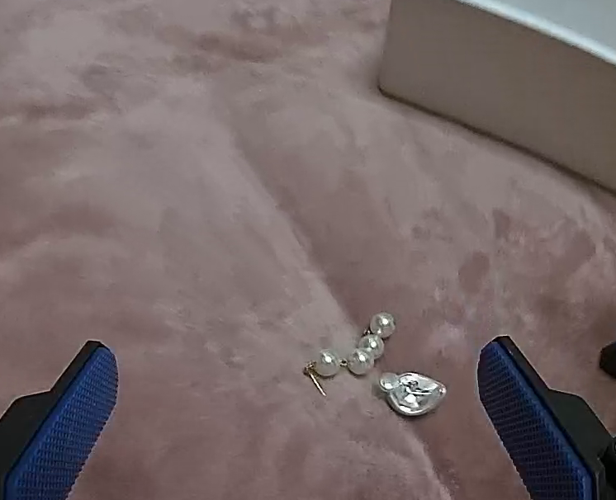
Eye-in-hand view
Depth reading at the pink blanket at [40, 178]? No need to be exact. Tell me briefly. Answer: Estimated at 24 cm.
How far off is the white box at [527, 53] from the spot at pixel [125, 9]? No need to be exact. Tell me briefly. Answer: It's about 31 cm.
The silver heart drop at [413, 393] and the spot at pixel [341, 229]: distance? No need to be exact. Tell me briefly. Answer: Straight line: 9 cm.
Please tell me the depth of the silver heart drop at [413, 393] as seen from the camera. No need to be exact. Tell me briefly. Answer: 21 cm.
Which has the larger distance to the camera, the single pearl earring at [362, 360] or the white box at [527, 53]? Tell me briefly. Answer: I think the white box.
